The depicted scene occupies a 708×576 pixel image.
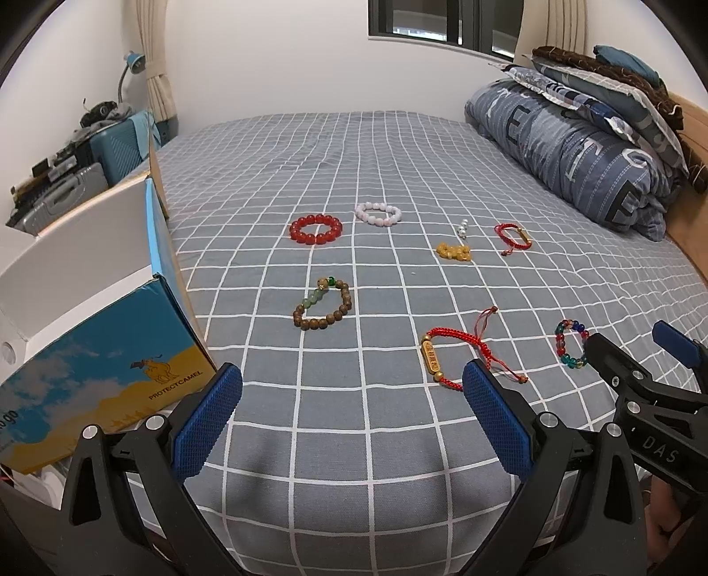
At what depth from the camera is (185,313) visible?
0.533 feet

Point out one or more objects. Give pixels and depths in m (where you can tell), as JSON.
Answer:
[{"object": "small red cord bracelet", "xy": [513, 234]}, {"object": "red bead bracelet", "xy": [315, 229]}, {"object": "gold bar", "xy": [431, 356], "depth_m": 0.212}, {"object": "grey checked bedspread", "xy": [354, 146], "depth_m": 0.770}]

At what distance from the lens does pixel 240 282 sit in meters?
0.283

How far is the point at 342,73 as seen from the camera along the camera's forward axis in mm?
902

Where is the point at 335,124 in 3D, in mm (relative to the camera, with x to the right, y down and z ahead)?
(-65, -662, 937)

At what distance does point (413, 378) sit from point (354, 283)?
121mm

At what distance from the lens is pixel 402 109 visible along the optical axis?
1016 millimetres

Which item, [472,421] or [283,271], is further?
[283,271]

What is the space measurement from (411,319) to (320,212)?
0.252m

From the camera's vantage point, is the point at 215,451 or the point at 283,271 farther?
the point at 283,271

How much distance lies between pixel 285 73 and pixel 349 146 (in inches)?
23.18

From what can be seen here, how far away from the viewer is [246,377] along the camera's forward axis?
202 millimetres

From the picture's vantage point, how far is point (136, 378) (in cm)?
14.3

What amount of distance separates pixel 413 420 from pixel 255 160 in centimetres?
77.3

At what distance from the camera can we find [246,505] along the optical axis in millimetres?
124

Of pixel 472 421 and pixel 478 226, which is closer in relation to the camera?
pixel 472 421

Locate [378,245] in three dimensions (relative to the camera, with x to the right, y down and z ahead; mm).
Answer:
(33, -58, 339)

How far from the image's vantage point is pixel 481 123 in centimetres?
91.2
